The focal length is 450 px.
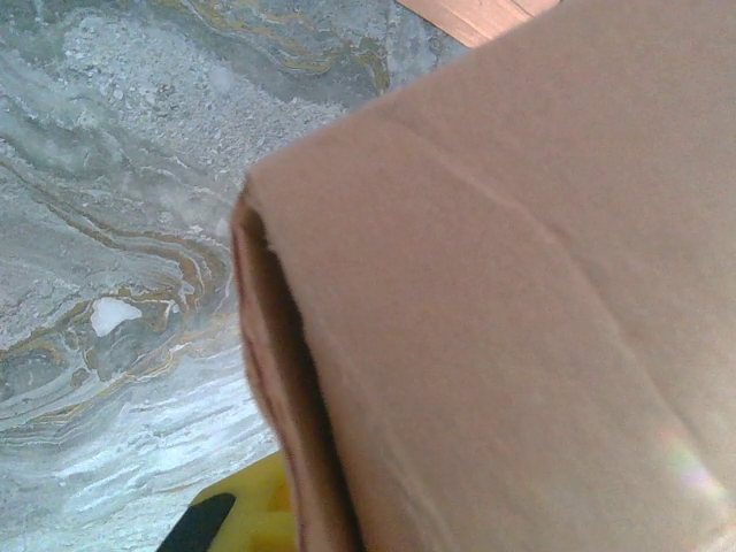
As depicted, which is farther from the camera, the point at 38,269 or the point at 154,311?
the point at 154,311

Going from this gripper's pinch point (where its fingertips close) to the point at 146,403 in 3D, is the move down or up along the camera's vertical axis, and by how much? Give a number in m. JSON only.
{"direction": "down", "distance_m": 0.032}

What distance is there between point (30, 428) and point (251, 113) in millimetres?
185

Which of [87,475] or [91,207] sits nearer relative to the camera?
[91,207]

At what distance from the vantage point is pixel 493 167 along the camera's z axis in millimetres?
59

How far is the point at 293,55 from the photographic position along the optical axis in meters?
0.239

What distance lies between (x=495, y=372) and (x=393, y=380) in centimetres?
1.2

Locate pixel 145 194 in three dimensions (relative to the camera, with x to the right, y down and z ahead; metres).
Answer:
(-0.109, -0.039, 0.214)

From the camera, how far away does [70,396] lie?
216 mm

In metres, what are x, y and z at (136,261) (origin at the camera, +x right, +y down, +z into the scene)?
(-0.116, -0.007, 0.218)

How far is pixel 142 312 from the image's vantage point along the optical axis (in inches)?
8.89

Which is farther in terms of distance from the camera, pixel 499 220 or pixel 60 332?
pixel 60 332

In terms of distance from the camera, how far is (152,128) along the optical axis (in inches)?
8.23

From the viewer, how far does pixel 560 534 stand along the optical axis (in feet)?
0.154

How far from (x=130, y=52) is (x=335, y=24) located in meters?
0.108

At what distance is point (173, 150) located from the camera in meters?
0.216

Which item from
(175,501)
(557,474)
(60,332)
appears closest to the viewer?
(557,474)

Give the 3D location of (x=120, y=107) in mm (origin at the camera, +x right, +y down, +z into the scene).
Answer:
(-113, -76, 200)

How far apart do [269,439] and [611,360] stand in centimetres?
27.1

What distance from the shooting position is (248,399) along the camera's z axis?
273 mm

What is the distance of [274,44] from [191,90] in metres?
0.050

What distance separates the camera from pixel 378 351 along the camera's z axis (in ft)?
0.182

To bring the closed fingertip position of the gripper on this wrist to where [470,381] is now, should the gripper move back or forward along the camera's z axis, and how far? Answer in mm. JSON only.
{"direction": "back", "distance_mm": 40}

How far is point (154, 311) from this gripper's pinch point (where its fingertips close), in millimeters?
178

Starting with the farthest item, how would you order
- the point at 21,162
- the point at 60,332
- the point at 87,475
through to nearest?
the point at 87,475 > the point at 60,332 > the point at 21,162

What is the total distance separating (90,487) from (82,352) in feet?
0.245

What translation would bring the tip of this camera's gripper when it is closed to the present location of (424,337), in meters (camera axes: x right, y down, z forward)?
(0.005, -0.028, -0.038)
